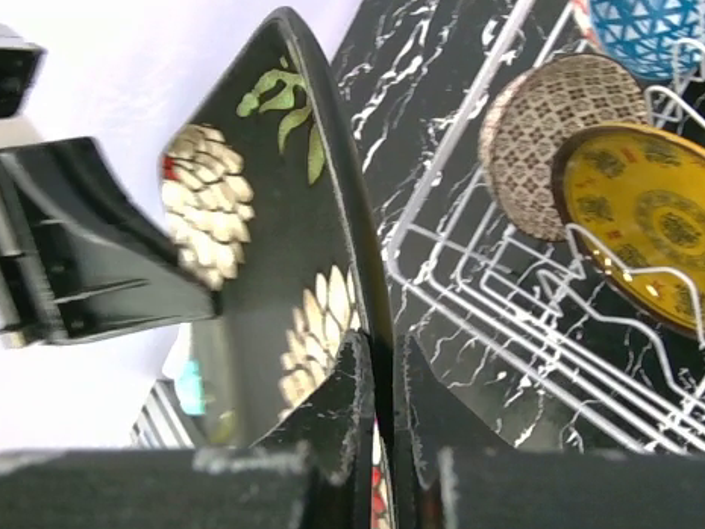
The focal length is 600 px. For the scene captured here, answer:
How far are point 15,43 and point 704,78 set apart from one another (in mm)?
391

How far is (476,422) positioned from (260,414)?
18.4 cm

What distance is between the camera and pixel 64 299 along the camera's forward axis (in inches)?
11.78

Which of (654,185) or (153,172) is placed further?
(153,172)

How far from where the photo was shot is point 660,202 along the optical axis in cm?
30.3

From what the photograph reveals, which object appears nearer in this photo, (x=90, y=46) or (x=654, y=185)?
(x=654, y=185)

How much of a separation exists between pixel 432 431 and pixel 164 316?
235mm

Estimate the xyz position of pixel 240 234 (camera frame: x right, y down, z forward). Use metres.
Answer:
(-0.046, -0.012, 0.249)

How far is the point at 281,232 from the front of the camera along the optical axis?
218mm

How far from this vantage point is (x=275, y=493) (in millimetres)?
33

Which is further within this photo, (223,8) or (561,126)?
(223,8)

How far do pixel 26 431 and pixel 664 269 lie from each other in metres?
0.74

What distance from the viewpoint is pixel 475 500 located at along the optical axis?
0.03 m

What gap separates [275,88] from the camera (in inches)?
7.81

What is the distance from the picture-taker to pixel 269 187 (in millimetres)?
220

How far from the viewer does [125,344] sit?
2.531ft

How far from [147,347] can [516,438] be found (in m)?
0.53

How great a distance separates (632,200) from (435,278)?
0.22 m

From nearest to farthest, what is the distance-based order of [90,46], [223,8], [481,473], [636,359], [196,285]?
[481,473]
[196,285]
[636,359]
[90,46]
[223,8]

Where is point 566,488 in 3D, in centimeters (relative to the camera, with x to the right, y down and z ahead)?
(1.2, 1.2, 3.2)

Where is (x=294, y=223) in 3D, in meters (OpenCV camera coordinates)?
(-0.020, -0.014, 0.208)

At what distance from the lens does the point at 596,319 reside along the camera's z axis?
404 mm

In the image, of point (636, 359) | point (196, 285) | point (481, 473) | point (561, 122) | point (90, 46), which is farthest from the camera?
point (90, 46)
